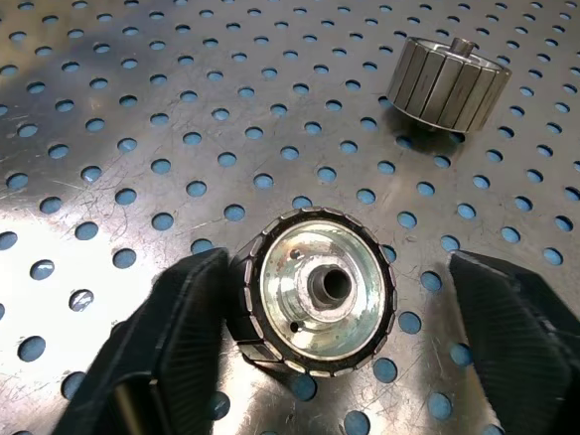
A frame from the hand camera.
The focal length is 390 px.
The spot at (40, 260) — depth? approx. 4.0 in
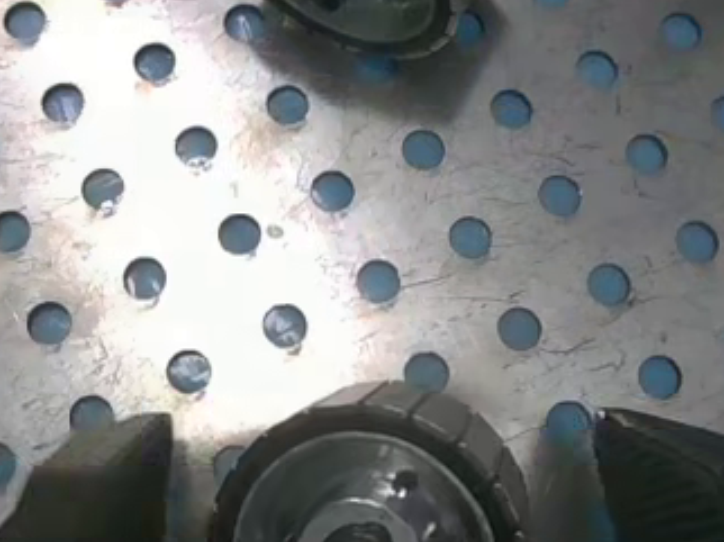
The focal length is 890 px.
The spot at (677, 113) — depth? approx. 5.1 in
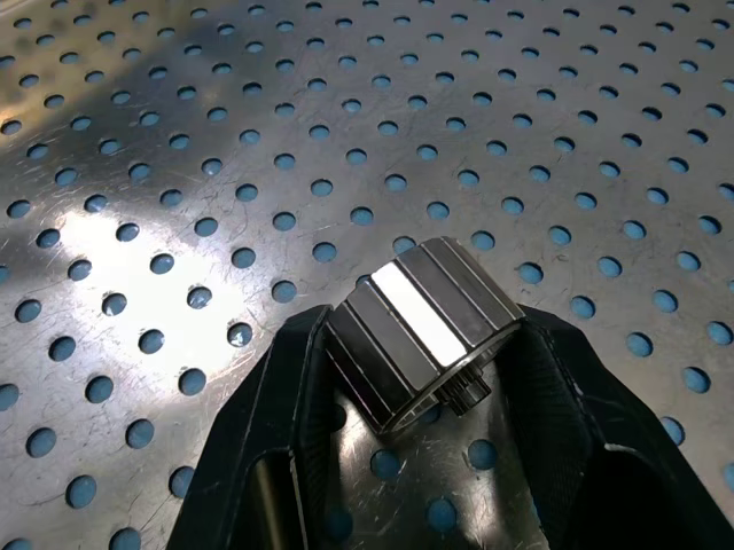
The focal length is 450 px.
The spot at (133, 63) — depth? approx. 5.9 in
